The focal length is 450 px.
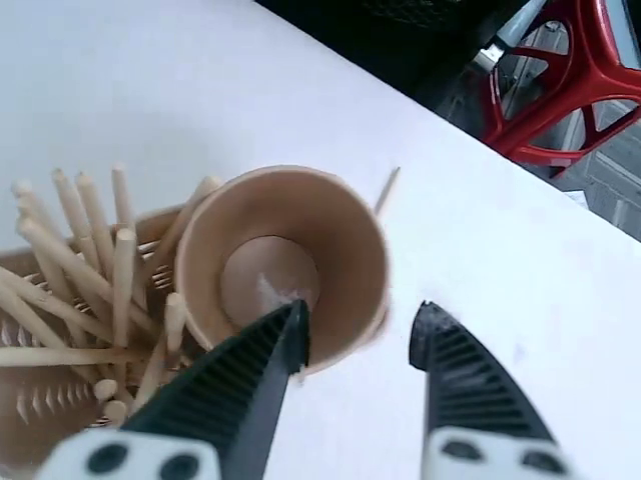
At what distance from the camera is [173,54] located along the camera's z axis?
35.3cm

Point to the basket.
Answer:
[30,400]

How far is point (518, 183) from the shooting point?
41.1 centimetres

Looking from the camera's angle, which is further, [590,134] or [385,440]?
[590,134]

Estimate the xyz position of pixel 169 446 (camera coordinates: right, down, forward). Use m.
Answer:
(-0.027, 0.035, 0.076)

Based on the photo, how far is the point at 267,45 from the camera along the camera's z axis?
0.377m

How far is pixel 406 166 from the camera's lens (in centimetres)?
38.3

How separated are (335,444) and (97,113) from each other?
0.288 meters

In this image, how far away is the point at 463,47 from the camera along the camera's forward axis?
607 mm

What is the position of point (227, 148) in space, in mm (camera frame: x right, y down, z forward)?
(-79, -70, 346)

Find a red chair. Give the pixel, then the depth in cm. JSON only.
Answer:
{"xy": [591, 80], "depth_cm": 102.6}

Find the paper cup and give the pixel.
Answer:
(285, 265)

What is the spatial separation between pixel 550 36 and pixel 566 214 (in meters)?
1.416

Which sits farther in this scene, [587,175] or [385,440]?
[587,175]

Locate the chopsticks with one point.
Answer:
(90, 260)

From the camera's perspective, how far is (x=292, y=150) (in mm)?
360

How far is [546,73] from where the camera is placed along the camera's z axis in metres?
1.455

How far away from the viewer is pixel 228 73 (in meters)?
0.362

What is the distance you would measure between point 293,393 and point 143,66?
0.876ft

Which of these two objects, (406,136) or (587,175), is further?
(587,175)

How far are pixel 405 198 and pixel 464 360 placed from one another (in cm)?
28.1
